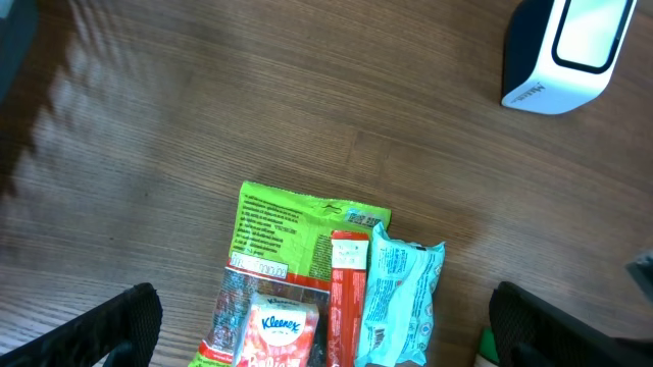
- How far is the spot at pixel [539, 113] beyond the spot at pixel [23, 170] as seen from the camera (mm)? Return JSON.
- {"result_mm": 119}
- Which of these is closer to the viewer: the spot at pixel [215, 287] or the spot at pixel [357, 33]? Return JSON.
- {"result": "spot at pixel [215, 287]"}
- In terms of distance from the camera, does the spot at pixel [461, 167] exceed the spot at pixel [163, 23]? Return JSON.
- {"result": true}
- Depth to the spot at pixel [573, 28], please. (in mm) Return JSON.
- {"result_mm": 307}
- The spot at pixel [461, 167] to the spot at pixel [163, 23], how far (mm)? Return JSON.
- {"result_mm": 324}
